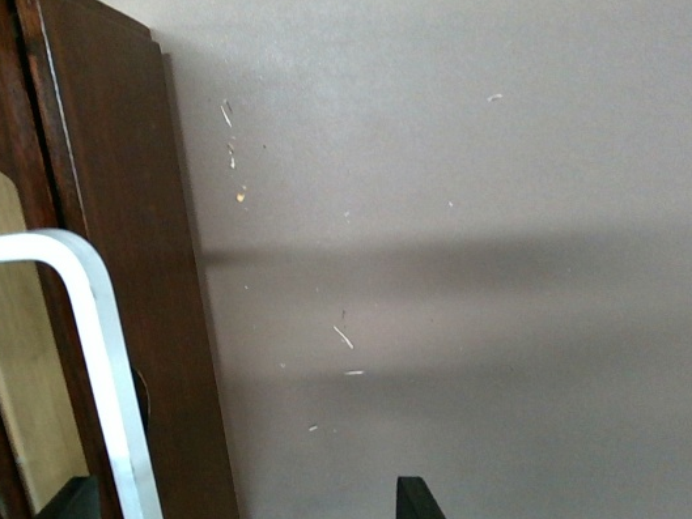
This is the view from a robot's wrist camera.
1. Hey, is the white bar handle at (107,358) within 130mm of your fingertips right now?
yes
